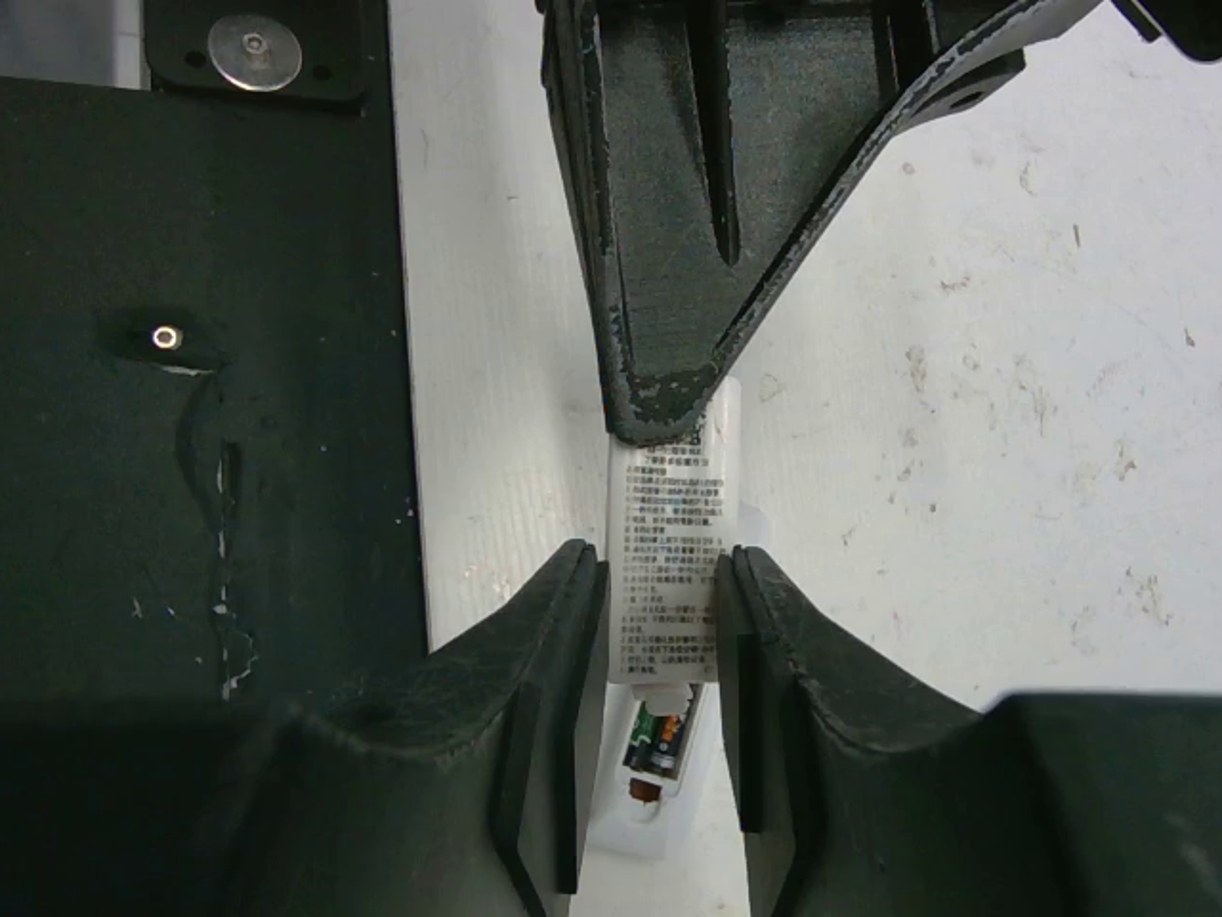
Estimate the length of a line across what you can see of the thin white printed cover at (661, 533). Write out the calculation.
True size ≈ 2.2 cm
Opposite edges: (608, 532), (736, 536)
Apparent size = √((736 - 608)² + (536 - 532)²) = 128 px
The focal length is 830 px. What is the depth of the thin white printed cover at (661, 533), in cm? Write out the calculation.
Distance = focal length · true size / apparent size = 830 · 2.2 / 128 = 14.3 cm
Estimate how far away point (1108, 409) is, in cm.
43.1
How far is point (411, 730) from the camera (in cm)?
6.6
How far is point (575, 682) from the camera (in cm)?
10.5
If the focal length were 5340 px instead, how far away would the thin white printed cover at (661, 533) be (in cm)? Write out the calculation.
Distance = focal length · true size / apparent size = 5340 · 2.2 / 128 = 91.8 cm
